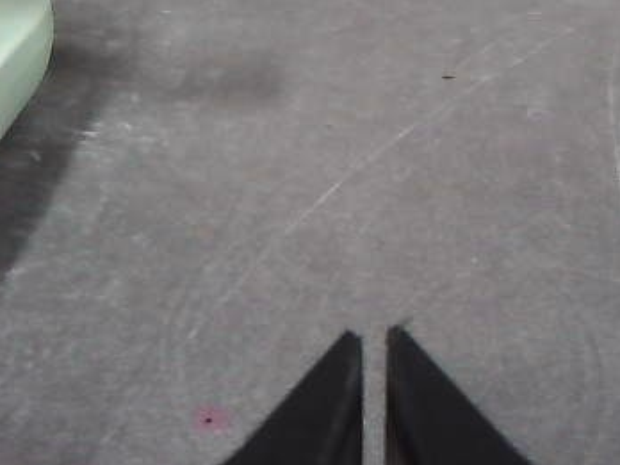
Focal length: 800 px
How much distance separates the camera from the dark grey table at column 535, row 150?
0.390 meters
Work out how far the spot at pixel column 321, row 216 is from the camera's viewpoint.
0.340 meters
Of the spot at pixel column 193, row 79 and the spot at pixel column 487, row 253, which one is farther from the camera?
the spot at pixel column 193, row 79
